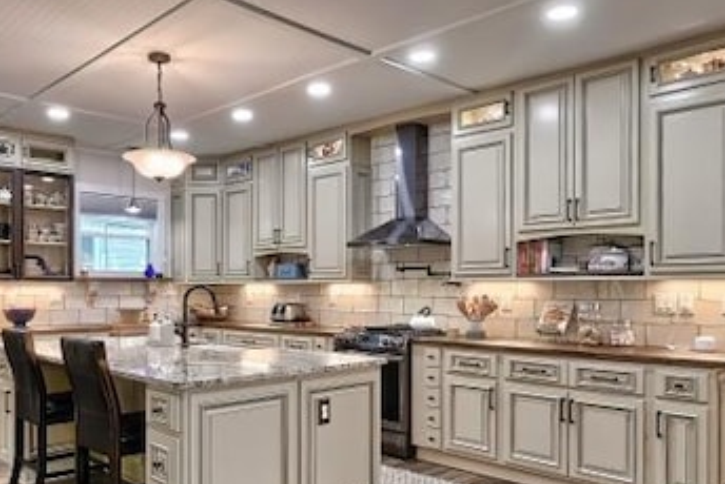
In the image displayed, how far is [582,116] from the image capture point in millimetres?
4498

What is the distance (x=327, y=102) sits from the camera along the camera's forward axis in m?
5.25

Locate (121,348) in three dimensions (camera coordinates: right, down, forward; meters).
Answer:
(-1.45, 0.64, 3.85)

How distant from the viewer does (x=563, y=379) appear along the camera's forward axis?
162 inches

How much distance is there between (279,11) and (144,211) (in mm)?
3896

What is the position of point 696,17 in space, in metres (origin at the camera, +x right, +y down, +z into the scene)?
(1.68, -1.12, 3.82)

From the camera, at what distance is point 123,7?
11.1ft

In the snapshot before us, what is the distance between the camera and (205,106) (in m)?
5.23

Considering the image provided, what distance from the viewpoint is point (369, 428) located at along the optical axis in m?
3.36

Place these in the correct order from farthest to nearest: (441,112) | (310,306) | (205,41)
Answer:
(310,306)
(441,112)
(205,41)

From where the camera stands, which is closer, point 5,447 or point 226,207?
point 5,447

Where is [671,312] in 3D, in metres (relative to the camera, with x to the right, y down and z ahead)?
(1.91, 0.46, 4.43)

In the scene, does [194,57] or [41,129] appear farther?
[41,129]

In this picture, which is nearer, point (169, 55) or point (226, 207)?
point (169, 55)

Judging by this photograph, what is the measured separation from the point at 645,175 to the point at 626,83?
577 millimetres

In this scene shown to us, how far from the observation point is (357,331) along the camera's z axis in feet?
17.6

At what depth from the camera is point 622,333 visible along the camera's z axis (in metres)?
4.52

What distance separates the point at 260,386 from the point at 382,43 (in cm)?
222

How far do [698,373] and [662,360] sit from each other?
6.9 inches

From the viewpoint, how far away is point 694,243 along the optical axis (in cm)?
401

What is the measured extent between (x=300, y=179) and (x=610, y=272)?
2976 millimetres

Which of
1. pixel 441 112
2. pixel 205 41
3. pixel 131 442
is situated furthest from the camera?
pixel 441 112

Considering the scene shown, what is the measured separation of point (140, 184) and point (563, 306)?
14.3ft
